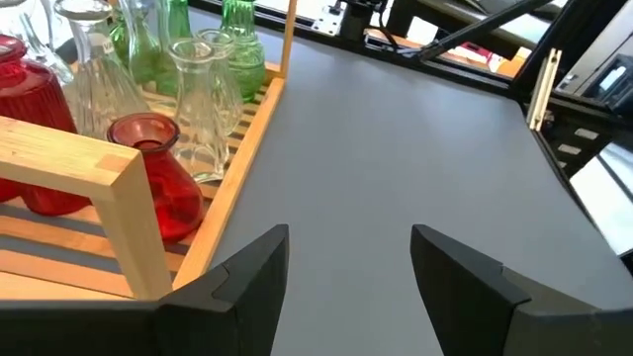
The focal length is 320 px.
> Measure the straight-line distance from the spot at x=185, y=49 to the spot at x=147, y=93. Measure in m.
0.174 m
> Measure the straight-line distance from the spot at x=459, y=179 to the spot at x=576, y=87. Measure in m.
3.579 m
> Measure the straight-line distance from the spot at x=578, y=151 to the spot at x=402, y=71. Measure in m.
0.444 m
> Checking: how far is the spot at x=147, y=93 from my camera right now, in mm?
403 mm
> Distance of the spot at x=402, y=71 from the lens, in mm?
635 mm
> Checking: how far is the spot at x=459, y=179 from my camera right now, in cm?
42.8 cm
